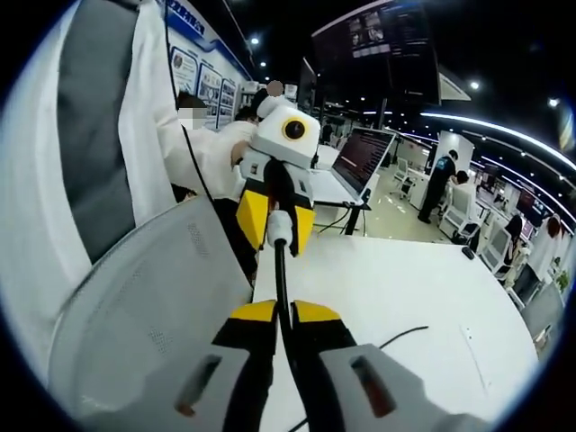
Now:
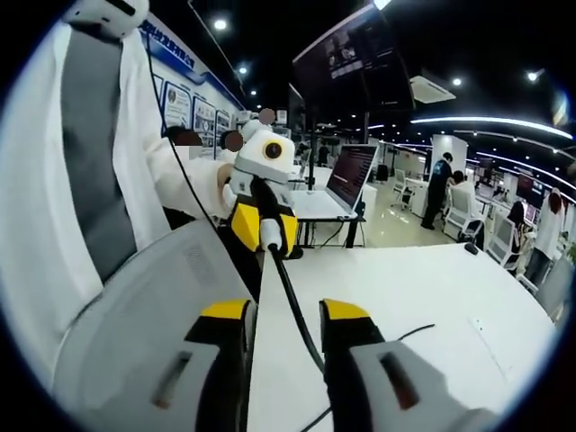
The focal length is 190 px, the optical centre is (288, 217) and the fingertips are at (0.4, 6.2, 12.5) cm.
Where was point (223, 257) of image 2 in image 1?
[221, 237]
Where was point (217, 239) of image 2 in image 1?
[217, 217]
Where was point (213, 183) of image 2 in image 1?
[226, 161]
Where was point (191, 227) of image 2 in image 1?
[192, 204]
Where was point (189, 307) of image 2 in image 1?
[186, 290]
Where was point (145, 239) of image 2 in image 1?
[145, 216]
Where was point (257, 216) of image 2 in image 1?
[266, 206]
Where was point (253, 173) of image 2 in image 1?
[270, 154]
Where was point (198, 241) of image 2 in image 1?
[196, 220]
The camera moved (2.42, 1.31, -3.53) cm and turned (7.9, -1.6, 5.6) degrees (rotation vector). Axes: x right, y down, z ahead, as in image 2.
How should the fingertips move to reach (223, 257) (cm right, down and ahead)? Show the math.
Same point in image 1: (221, 237)
Lens distortion: too large to triangulate
Depth: about 35.6 cm
Right of the camera: about -12.8 cm
Down from the camera: about 8.1 cm
From the fingertips = (right, down, depth) - fingertips = (-12.8, 8.1, 35.6) - (0.4, 6.2, 12.5) = (-13.2, 1.9, 23.1) cm
Between the fingers? no
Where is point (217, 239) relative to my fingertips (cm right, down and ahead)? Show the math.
Same point in image 1: (217, 217)
Lens distortion: too large to triangulate
Depth: about 35.1 cm
Right of the camera: about -13.8 cm
Down from the camera: about 4.4 cm
From the fingertips = (right, down, depth) - fingertips = (-13.8, 4.4, 35.1) - (0.4, 6.2, 12.5) = (-14.2, -1.8, 22.6) cm
Between the fingers? no
